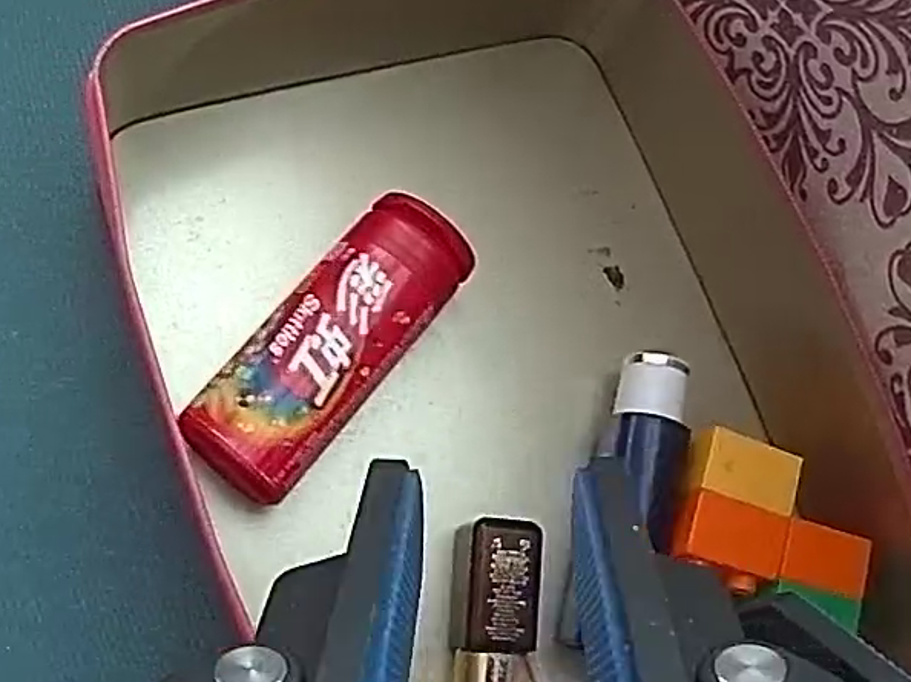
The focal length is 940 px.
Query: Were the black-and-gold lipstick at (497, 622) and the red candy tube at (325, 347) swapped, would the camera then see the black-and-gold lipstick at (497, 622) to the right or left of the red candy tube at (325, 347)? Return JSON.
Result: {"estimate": "left"}
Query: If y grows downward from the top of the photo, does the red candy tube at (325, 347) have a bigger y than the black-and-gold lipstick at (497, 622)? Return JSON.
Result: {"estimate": "no"}
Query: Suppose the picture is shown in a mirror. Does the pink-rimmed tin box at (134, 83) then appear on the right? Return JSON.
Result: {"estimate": "yes"}
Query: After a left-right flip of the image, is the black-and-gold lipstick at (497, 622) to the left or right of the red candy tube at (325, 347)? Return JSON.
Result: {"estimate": "left"}
